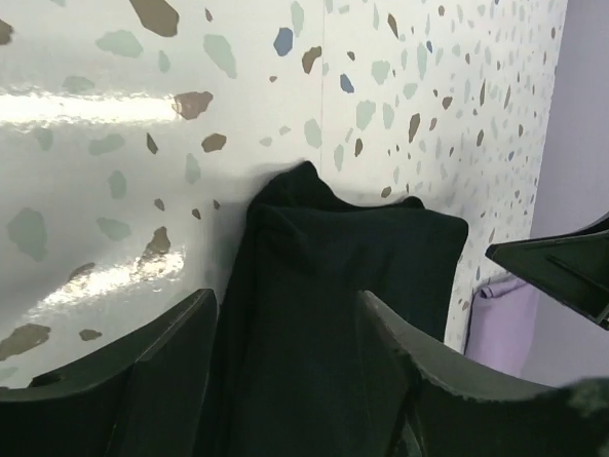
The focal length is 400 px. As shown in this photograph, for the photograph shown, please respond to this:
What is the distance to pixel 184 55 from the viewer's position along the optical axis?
0.570 feet

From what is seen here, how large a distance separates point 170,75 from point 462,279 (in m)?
0.398

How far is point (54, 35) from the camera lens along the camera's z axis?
0.139m

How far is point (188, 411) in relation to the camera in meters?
0.109

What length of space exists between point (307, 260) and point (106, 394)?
166 mm

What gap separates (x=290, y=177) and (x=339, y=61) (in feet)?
0.265

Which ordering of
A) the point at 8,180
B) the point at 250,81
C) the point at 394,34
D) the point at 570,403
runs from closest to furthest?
the point at 570,403 < the point at 8,180 < the point at 250,81 < the point at 394,34

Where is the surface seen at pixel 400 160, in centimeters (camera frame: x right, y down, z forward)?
(7.5, -5.3, 31.5)

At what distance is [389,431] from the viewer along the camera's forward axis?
8.9 centimetres

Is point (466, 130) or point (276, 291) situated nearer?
point (276, 291)

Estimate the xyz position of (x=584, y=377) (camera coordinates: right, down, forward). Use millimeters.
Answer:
(473, 252, 665)

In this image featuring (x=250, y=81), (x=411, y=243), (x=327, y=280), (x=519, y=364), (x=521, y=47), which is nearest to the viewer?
(x=250, y=81)

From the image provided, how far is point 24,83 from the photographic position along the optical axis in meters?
0.135

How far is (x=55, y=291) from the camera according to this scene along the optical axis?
15.4cm

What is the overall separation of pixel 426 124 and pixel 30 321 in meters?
0.302

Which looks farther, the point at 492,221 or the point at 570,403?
the point at 492,221

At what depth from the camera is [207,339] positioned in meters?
0.132

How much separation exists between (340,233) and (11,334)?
0.169 metres

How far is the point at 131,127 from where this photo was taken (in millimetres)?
163

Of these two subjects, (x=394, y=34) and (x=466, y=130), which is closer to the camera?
(x=394, y=34)

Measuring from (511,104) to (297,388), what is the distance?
1.378 feet

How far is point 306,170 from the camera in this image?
9.31 inches

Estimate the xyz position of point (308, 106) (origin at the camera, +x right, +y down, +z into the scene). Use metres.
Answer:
(0.002, -0.071, 0.233)
